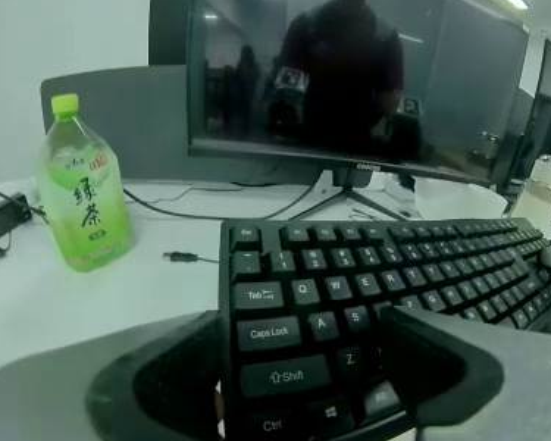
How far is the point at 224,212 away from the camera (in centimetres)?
40.5

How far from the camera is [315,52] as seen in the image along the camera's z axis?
0.259 metres

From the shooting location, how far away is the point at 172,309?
0.223 metres

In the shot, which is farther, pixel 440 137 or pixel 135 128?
pixel 135 128

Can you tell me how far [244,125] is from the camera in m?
0.324

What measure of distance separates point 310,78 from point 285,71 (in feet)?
0.124

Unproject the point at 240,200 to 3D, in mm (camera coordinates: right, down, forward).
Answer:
(-72, -40, 450)

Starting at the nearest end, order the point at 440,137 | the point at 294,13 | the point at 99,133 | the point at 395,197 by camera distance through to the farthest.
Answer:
the point at 294,13 < the point at 440,137 < the point at 99,133 < the point at 395,197

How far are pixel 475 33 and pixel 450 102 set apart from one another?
138 mm

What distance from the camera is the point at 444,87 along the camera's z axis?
0.267m

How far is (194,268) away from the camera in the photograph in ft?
0.912

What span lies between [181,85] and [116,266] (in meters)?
0.339

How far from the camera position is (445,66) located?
24.8 cm

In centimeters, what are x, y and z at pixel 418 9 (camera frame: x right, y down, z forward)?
(20.6, -31.7, 20.6)

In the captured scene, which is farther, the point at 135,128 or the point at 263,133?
the point at 135,128

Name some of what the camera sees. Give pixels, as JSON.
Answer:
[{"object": "keyboard", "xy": [388, 269]}]

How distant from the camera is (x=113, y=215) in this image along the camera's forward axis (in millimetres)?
246

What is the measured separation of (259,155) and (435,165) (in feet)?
1.075
